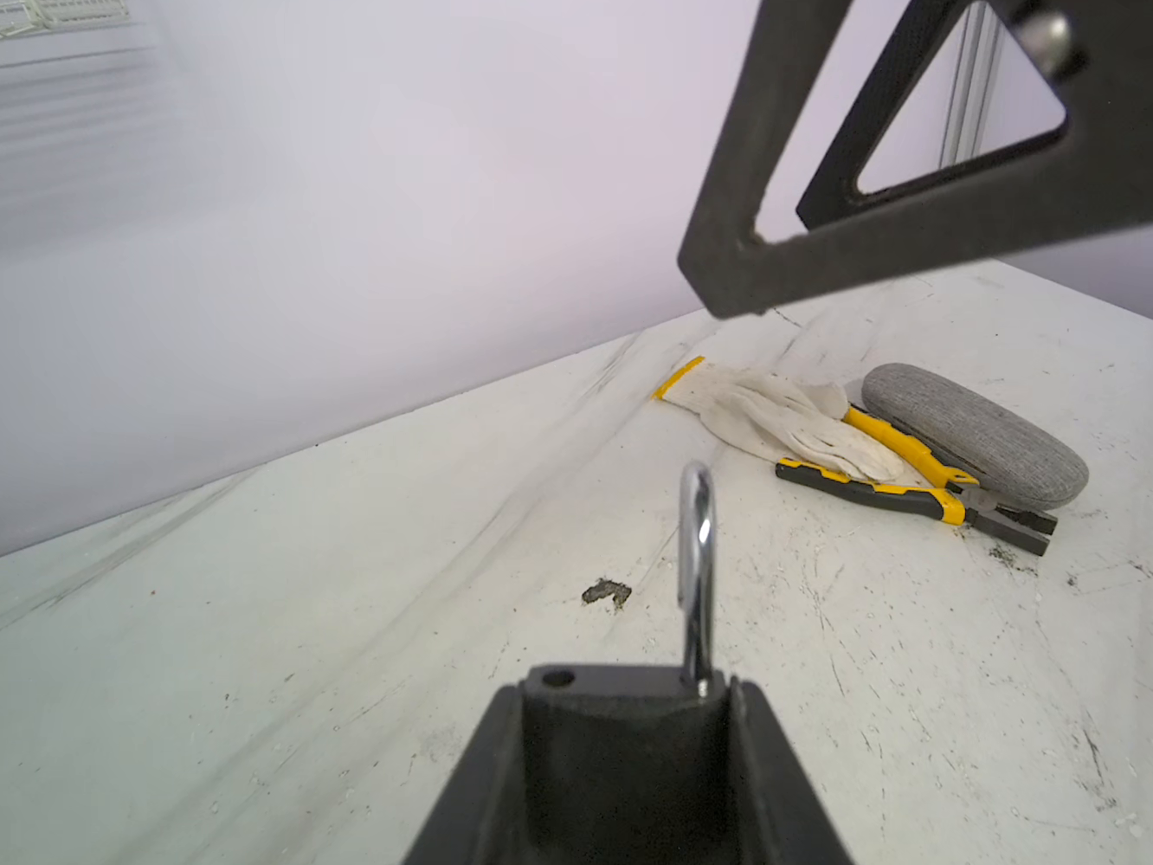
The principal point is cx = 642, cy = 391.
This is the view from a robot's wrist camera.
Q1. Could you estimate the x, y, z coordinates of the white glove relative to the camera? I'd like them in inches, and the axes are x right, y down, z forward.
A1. 4.6, 0.9, 18.4

